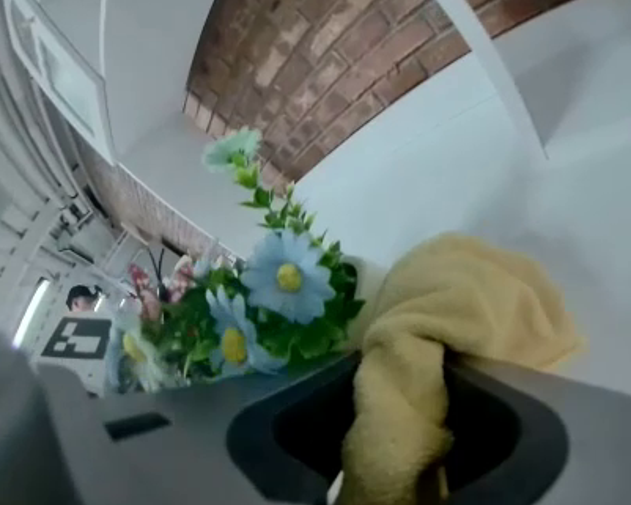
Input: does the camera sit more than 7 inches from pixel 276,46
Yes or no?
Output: yes
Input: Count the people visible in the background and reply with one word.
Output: One
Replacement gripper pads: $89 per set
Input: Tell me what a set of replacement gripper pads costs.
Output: $89 per set
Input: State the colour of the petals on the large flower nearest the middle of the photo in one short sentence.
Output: The petals are pale blue.
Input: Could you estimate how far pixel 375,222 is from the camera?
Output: 13 inches
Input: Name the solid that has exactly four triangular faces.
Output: A tetrahedron
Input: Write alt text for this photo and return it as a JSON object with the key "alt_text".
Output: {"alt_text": "A tilted view from a gripper holding a soft cloth, with artificial-looking flowers and a brick-patterned wall behind."}
